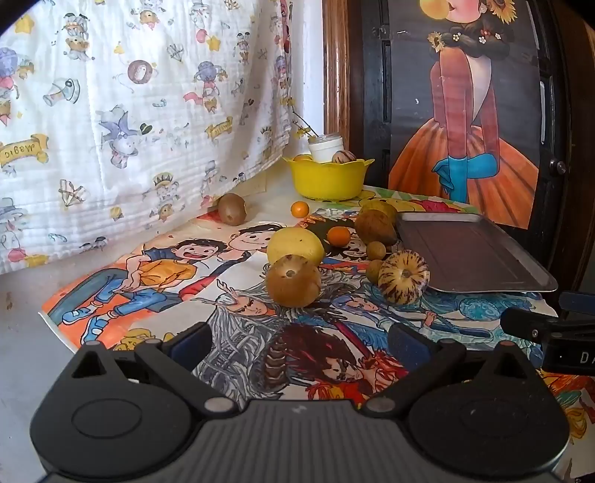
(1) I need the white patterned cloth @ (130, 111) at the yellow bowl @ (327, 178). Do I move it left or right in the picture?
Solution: right
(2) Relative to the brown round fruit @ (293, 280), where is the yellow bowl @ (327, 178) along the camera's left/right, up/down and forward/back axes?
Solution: right: 2.6 in, up: 7.6 in and forward: 13.8 in
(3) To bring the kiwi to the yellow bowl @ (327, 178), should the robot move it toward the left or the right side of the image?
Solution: right
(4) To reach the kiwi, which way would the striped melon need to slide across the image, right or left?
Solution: left
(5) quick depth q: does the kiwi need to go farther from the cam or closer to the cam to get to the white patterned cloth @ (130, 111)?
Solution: closer
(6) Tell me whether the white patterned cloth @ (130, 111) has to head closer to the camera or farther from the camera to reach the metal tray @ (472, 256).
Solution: farther
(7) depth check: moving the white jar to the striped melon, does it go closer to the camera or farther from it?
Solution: closer
